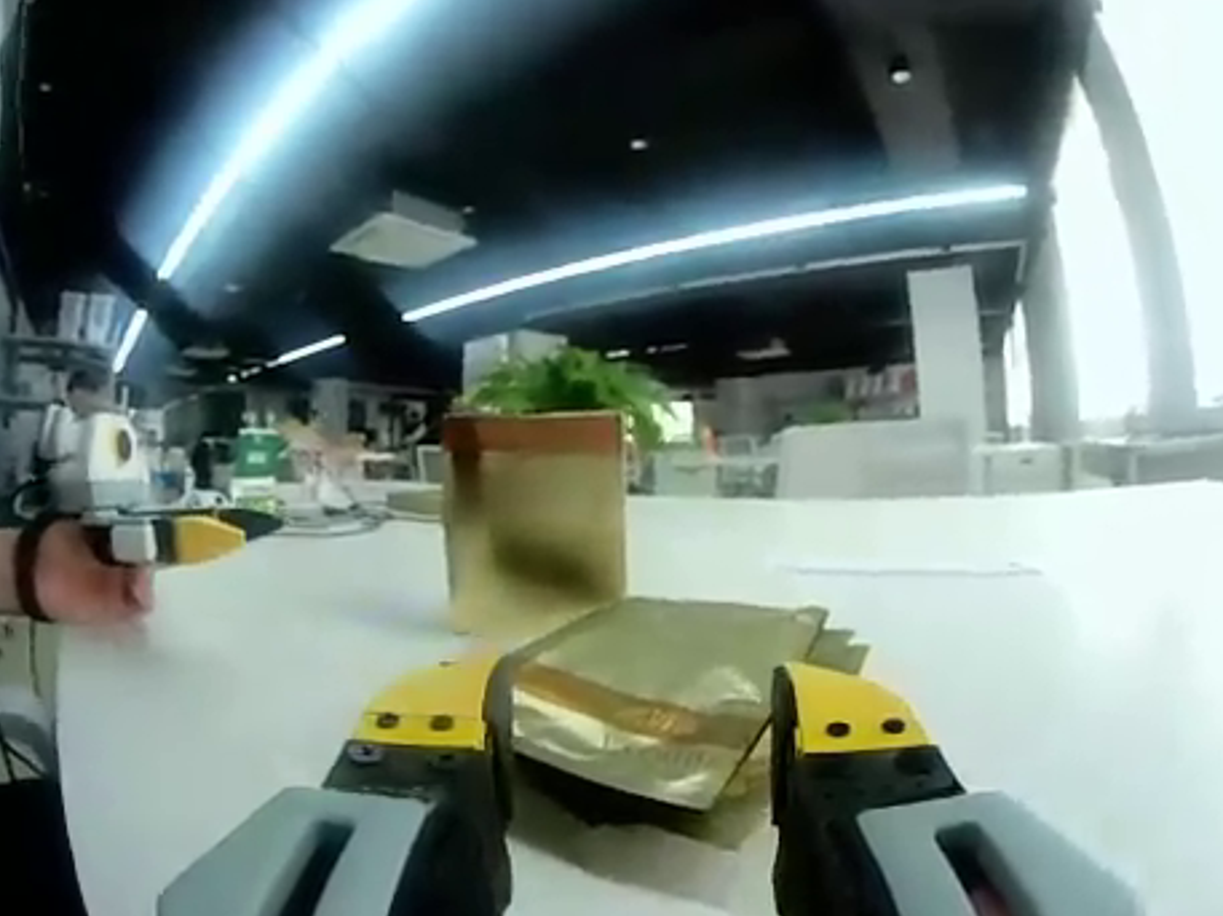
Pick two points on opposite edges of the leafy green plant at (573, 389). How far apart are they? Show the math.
True size ≈ 32.5 cm
Edge pixels: (491, 372), (667, 409)
Size in the image = √((667 − 491)² + (409 − 372)²) = 180 px
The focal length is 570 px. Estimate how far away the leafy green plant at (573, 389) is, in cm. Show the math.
Distance from the camera = focal length × true size / size in the image = 570 × 32.5 / 180 = 102.9 cm
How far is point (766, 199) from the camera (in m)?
3.893
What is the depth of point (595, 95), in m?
2.785
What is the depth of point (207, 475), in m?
0.851
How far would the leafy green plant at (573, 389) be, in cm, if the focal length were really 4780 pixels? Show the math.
Distance from the camera = focal length × true size / size in the image = 4780 × 32.5 / 180 = 863.1 cm
